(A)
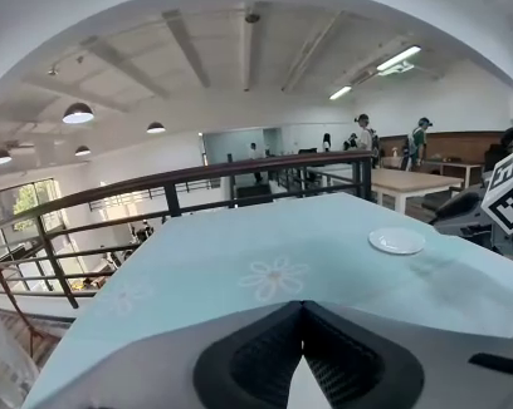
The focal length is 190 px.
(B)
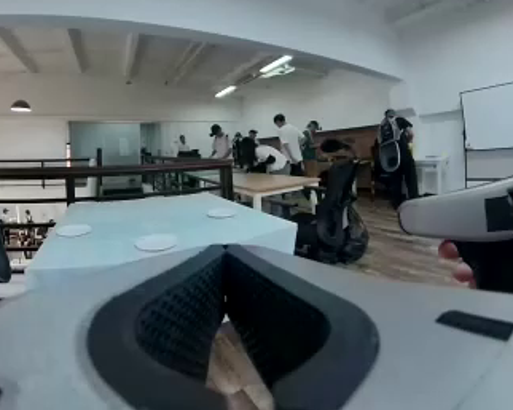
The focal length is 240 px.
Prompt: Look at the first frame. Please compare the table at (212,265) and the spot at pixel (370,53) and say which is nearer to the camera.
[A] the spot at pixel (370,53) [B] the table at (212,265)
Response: [B]

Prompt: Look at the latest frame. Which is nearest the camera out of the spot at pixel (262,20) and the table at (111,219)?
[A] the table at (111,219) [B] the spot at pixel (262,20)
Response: [A]

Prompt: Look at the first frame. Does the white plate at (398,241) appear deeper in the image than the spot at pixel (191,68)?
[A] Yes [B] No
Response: [B]

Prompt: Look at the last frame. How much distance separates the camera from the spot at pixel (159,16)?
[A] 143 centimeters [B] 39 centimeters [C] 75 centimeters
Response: [A]

